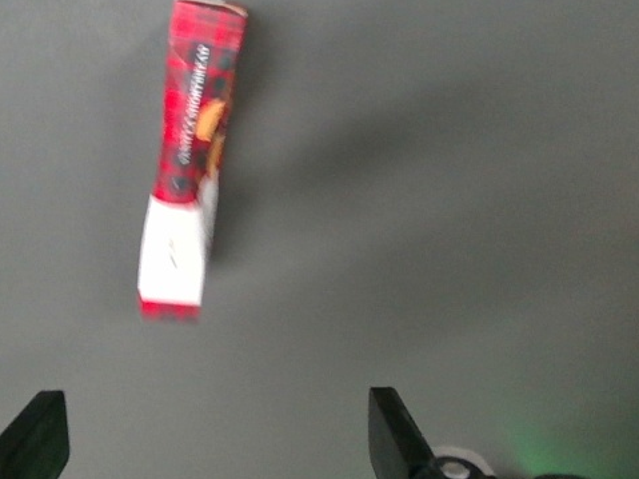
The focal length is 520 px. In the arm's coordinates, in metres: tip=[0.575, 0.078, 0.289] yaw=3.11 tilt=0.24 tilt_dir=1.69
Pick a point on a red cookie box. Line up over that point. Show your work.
Red cookie box: at (192, 199)
Where the gripper would land: (220, 162)
Offset right in the image ≈ -0.021 m
Offset up in the image ≈ -0.015 m
Image right, in the arm's axes = (cos(yaw), sin(yaw)) = (cos(3.11), sin(3.11)) = (-1.000, 0.032)
Image up, in the arm's axes = (-sin(yaw), cos(yaw)) = (-0.032, -1.000)
Move = offset right · image right + offset up · image up = -0.021 · (-1.000, 0.032) + (-0.015) · (-0.032, -1.000) = (0.021, 0.014) m
Goal = tip + move = (0.575, 0.078) + (0.021, 0.014) = (0.596, 0.092) m
Distance to move = √(0.021² + 0.014²) = 0.025 m
Already lined up (within 0.02 m)? 0.025 ≥ 0.02, so no
